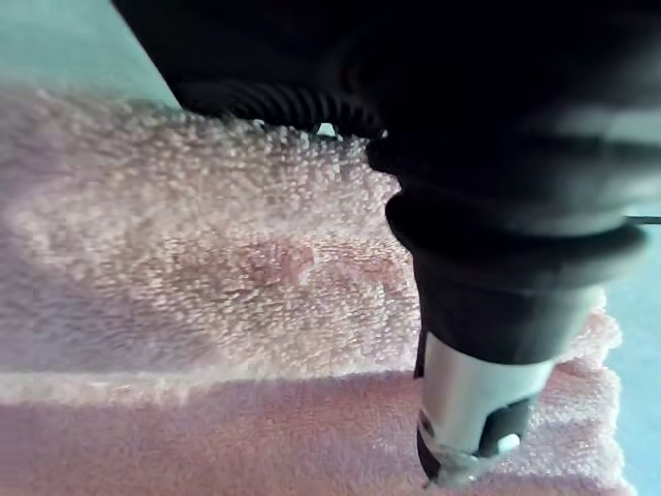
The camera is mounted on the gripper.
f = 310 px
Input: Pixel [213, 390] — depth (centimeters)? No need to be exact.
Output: It's roughly 14 cm from the lens.
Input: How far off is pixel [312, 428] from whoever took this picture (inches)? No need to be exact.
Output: 5 in or so.
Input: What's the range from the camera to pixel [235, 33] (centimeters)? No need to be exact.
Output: It's about 7 cm away.
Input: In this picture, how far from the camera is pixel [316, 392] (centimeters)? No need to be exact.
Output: It's about 14 cm away.
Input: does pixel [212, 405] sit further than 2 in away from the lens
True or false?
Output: true
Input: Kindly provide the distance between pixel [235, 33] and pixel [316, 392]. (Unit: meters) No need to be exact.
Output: ~0.13 m
